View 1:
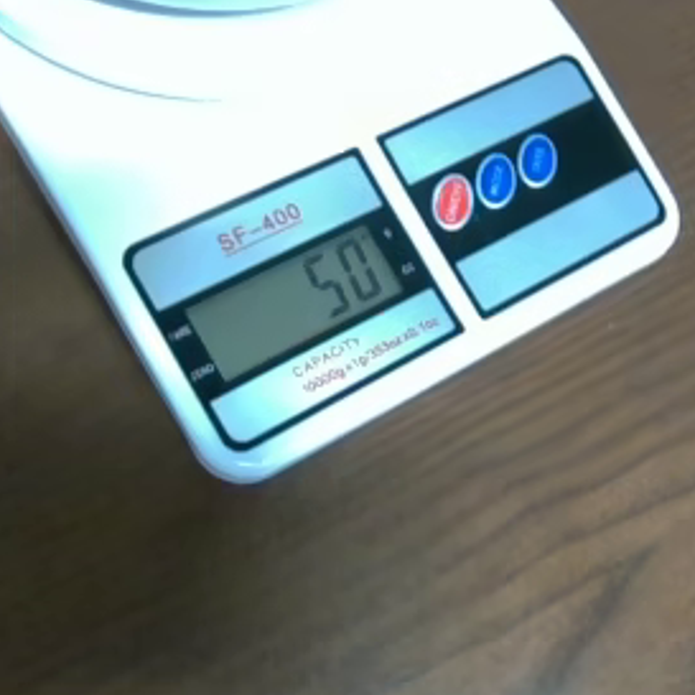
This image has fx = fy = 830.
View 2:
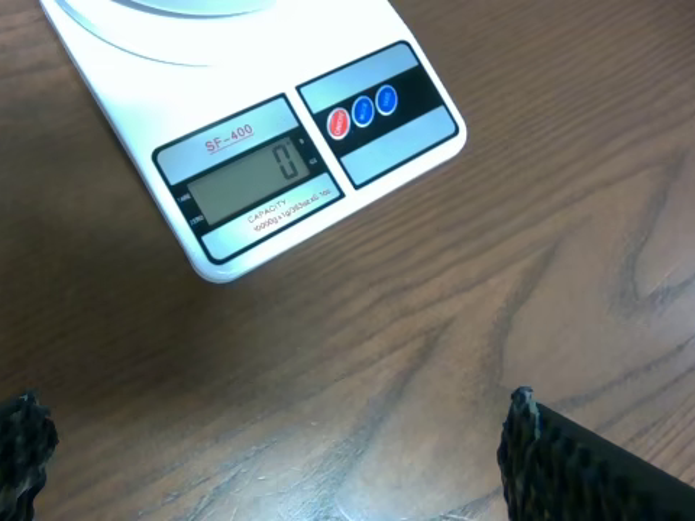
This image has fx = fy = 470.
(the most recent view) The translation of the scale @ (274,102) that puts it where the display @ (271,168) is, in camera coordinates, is 0.001 m to the left, 0.031 m down and 0.006 m back.
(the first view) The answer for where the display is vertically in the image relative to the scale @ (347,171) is down.
